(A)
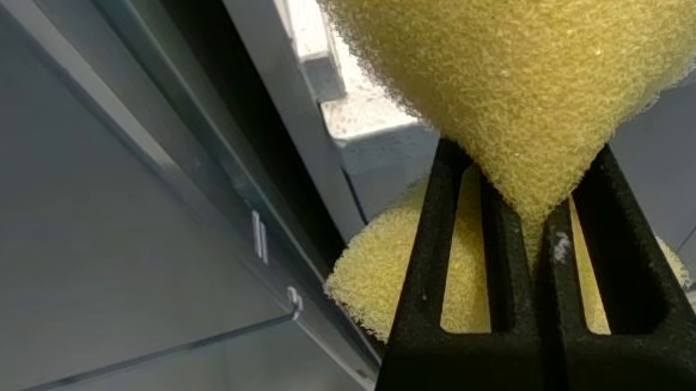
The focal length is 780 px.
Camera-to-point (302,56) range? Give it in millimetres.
342
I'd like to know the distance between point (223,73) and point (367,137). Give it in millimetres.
73
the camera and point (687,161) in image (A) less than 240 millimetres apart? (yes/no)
no
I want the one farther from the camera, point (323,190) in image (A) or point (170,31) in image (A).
point (323,190) in image (A)
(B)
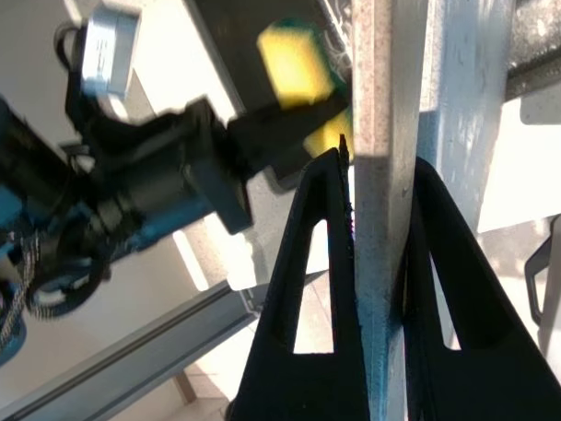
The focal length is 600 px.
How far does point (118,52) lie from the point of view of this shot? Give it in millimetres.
318
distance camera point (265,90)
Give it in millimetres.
742
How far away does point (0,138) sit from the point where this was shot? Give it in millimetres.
291
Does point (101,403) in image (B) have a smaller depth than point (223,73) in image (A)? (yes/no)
no
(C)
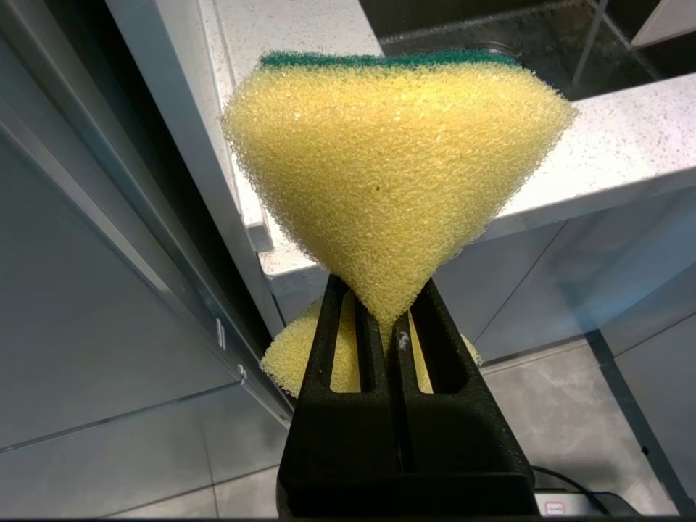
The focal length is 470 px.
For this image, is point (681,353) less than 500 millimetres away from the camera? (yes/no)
no
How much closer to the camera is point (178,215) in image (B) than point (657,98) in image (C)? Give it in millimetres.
102
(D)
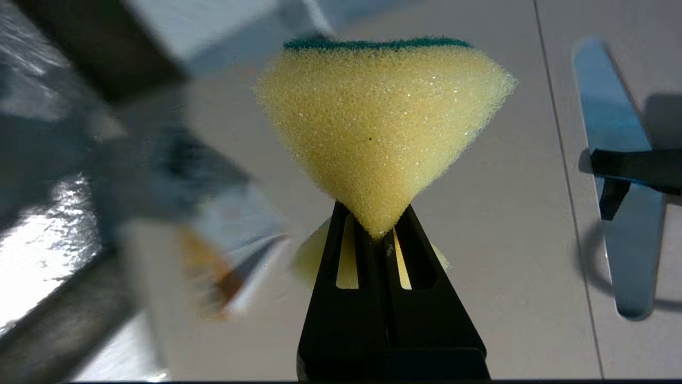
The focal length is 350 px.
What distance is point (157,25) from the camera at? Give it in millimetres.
358
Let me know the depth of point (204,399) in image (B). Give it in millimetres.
2706
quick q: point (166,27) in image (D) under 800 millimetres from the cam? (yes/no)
yes
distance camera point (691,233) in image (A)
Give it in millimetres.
792
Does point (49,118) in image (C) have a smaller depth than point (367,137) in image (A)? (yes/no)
yes
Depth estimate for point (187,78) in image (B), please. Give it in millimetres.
743
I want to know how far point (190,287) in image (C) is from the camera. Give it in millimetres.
342
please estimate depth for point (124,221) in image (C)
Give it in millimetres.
245
